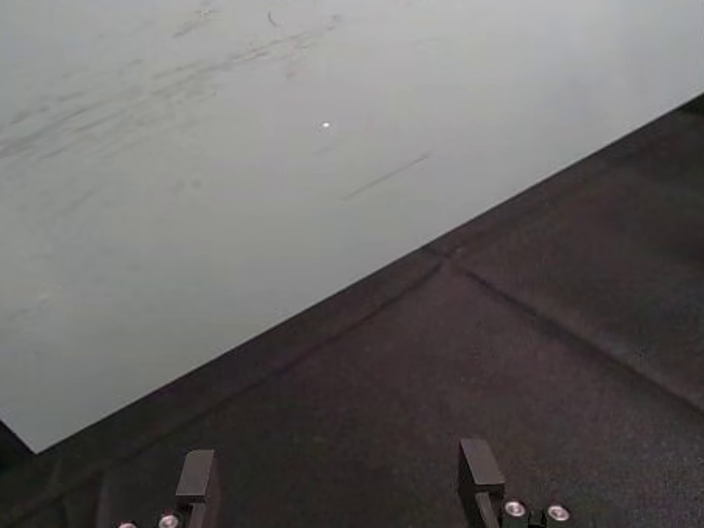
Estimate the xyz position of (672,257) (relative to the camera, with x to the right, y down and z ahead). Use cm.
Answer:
(21.3, -0.5, 42.2)

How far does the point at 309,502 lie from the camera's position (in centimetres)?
35.7

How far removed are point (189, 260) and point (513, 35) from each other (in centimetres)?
43.8

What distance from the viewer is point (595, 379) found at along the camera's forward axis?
0.355 m

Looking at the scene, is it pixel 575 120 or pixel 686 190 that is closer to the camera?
pixel 686 190

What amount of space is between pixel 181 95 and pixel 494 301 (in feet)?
1.216

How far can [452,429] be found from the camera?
1.201 feet

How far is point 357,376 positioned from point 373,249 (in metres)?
0.289

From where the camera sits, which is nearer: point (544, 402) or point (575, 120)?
point (544, 402)

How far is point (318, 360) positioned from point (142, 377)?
29.5 cm

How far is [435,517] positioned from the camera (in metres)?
0.316

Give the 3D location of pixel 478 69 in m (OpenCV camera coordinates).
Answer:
(0.141, -0.218, 0.689)

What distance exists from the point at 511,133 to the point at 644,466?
19.73 inches

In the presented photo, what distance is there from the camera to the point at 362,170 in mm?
684

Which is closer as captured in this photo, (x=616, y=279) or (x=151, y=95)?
(x=616, y=279)

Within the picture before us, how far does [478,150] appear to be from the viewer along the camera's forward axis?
2.359 feet

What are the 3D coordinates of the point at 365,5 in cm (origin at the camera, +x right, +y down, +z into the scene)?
(1.4, -26.8, 62.9)

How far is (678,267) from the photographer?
412 mm

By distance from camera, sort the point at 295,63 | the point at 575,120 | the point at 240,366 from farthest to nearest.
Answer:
the point at 575,120
the point at 295,63
the point at 240,366

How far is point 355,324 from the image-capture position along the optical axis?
501 mm

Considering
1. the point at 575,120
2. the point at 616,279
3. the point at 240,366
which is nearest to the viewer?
the point at 616,279

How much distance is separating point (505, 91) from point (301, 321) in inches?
14.63

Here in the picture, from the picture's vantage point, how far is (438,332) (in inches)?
17.81
